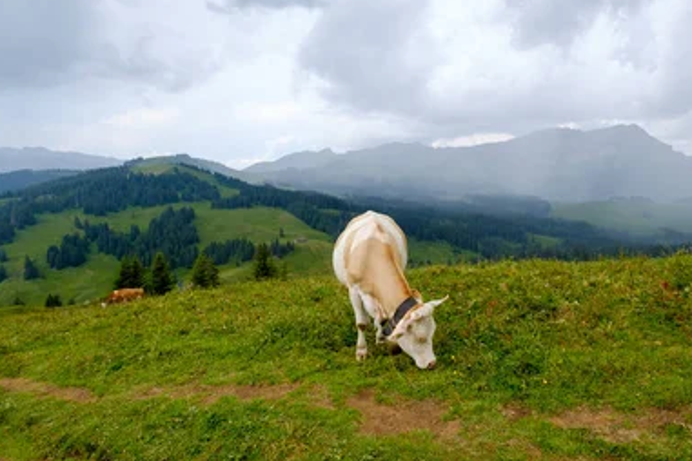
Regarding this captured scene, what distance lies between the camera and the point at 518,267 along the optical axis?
17.3m

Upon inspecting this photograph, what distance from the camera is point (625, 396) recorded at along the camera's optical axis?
8.59 metres

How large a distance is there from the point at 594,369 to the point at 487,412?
2743 millimetres

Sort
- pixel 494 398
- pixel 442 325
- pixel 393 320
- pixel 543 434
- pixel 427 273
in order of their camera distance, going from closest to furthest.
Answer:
pixel 543 434, pixel 494 398, pixel 393 320, pixel 442 325, pixel 427 273

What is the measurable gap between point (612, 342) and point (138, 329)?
1728cm

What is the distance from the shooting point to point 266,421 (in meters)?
9.86

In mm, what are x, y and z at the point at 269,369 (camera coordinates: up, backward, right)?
(-3856, -12842, -2015)

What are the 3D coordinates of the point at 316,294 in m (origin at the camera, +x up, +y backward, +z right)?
(-2.87, -20.19, -1.15)

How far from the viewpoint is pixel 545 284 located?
14.4m

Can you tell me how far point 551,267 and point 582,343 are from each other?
6.06m

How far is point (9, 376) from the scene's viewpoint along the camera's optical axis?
17.3 m

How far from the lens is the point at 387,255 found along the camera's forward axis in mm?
12275

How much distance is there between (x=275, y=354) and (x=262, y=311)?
5.29 meters

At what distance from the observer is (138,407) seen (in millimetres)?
11850

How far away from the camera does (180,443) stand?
988 centimetres

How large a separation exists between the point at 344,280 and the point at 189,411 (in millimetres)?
5054

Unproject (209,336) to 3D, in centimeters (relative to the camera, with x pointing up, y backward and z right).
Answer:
(-381, -1675, -469)

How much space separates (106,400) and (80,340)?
8133mm

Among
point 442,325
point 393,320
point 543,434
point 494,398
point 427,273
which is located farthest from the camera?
point 427,273

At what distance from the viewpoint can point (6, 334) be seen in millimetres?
23851

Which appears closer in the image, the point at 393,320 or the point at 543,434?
the point at 543,434

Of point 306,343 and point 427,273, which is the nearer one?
point 306,343
